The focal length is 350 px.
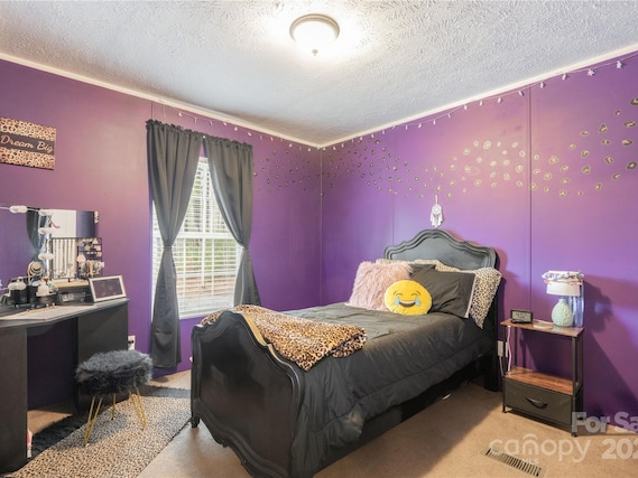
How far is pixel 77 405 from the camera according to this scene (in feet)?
8.43

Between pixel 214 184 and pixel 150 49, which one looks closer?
pixel 150 49

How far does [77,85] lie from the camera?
2.81 metres

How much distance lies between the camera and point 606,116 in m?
2.41

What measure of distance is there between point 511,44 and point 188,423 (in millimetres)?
3367

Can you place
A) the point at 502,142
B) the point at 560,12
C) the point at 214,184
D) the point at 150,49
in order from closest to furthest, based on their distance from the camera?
the point at 560,12
the point at 150,49
the point at 502,142
the point at 214,184

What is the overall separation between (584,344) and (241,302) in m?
3.00

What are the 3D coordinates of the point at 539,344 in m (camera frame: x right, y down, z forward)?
(1.74, 0.83, 2.68)

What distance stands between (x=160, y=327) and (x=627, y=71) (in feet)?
13.5

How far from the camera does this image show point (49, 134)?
2.69 m

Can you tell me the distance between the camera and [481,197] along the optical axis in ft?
10.0

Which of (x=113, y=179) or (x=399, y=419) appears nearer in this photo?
(x=399, y=419)

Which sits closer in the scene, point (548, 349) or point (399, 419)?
point (399, 419)

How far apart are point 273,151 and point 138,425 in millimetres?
2942

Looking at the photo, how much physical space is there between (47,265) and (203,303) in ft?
4.42

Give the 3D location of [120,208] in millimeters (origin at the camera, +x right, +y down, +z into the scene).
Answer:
(-1693, -259, 3018)

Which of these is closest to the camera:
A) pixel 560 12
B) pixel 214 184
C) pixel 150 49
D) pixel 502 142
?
pixel 560 12

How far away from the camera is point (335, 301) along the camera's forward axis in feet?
14.4

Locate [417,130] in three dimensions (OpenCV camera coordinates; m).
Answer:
(1.02, -1.12, 3.55)

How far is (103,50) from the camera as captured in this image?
8.04 ft

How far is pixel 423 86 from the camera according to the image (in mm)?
2919

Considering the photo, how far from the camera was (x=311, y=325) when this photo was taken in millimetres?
1980

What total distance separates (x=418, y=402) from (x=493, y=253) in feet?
4.76
